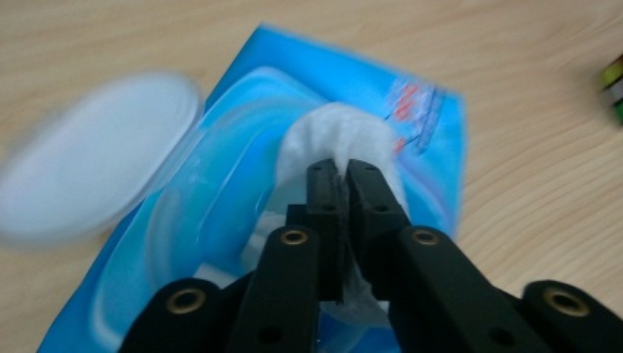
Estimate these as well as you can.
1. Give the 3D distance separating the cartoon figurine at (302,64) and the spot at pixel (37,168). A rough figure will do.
I can't tell, because I don't see any cartoon figurine.
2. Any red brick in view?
No.
3. Is a round translucent lid in the frame?
Yes.
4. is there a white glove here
No.
